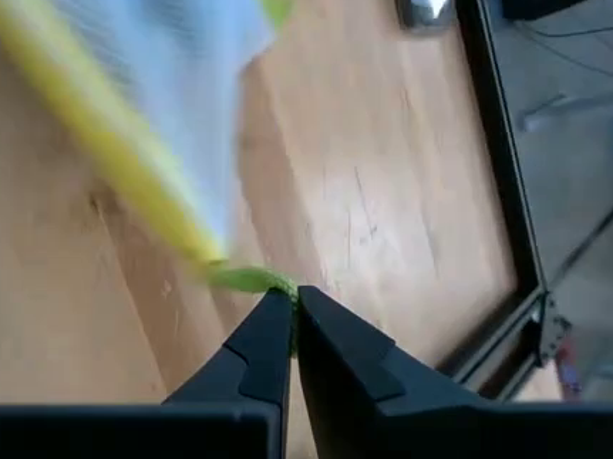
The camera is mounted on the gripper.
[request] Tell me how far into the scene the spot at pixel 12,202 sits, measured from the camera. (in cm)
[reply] 19.1 centimetres
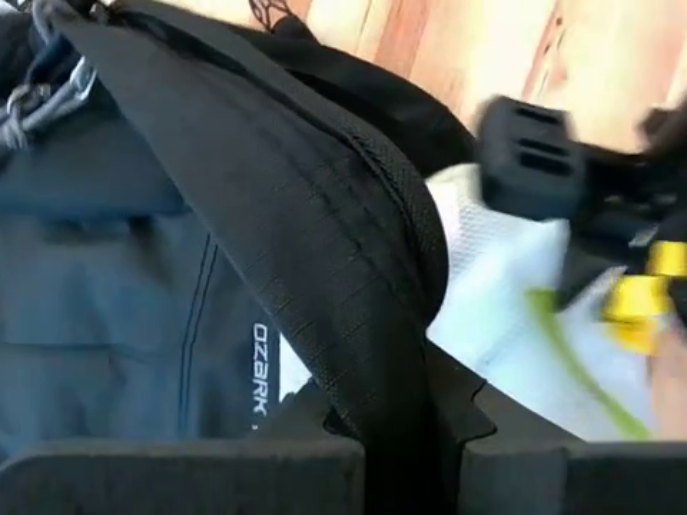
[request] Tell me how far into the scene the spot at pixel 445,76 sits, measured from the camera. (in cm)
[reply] 34.0 centimetres
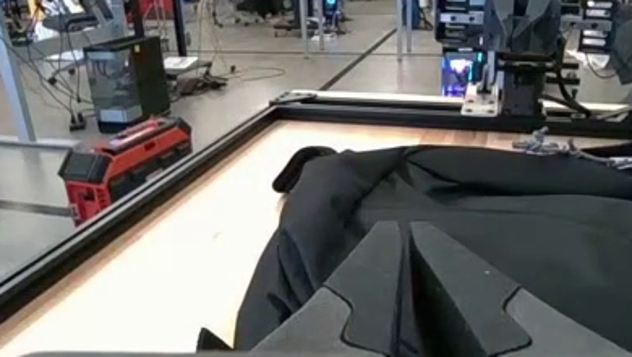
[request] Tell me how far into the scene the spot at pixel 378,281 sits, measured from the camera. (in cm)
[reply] 7.6 centimetres
